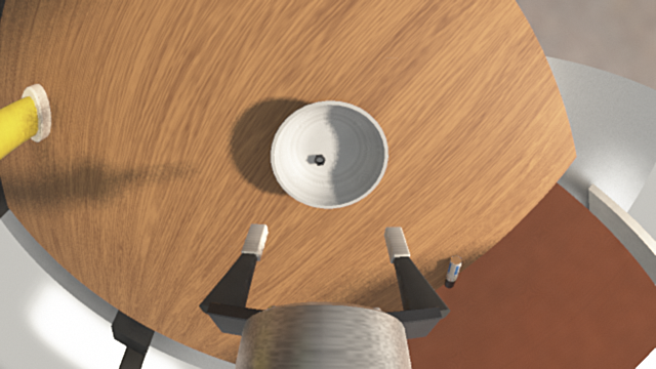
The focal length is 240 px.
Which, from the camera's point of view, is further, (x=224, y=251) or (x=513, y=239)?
(x=513, y=239)

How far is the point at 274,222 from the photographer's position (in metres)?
0.273

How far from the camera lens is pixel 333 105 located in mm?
181

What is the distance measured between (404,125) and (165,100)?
9.41 inches

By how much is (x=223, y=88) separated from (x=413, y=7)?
186 mm

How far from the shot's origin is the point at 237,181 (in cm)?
24.3

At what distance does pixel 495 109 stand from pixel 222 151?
294 mm

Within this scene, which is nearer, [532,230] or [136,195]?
[136,195]

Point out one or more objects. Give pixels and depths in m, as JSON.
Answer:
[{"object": "battery", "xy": [452, 272], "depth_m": 0.320}, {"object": "nut", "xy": [320, 163], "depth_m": 0.229}, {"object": "bowl", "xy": [340, 148], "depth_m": 0.225}]

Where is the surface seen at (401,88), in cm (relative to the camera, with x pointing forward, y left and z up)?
(20.2, -6.7, 8.8)

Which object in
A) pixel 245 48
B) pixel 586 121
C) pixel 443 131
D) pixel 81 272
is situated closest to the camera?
pixel 245 48

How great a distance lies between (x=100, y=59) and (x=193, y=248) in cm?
27.4

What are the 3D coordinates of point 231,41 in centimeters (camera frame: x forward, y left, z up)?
(17.2, 8.4, 12.4)

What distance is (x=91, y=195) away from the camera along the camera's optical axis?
24.1cm

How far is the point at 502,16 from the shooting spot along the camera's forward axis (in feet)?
0.518

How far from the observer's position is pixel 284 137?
20.3 cm

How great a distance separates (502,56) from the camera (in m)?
0.180

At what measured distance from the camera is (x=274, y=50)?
180mm
